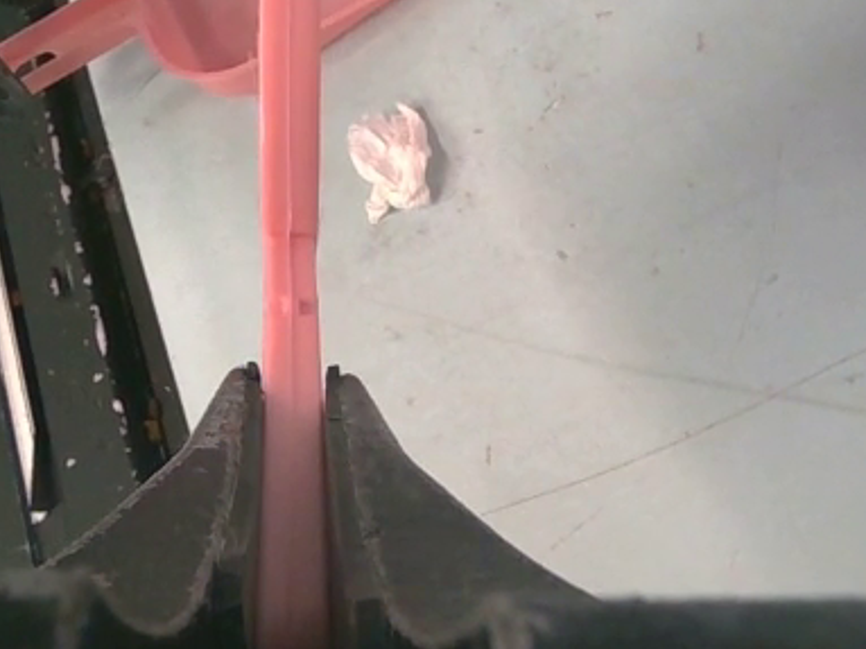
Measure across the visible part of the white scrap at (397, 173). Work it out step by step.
Real span ~ 3.9 cm
Opposite edges: (381, 116), (407, 208)
Span in pixels = sqrt((407 - 381)**2 + (208 - 116)**2) = 96 px
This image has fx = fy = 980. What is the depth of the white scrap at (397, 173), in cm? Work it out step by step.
Distance = focal length * real span / span in pixels = 980 * 3.9 / 96 = 39.8 cm
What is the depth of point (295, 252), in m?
0.14
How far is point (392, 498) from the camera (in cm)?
9.3
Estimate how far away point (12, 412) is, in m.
0.45
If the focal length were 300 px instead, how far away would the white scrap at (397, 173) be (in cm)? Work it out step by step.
Distance = focal length * real span / span in pixels = 300 * 3.9 / 96 = 12.2 cm
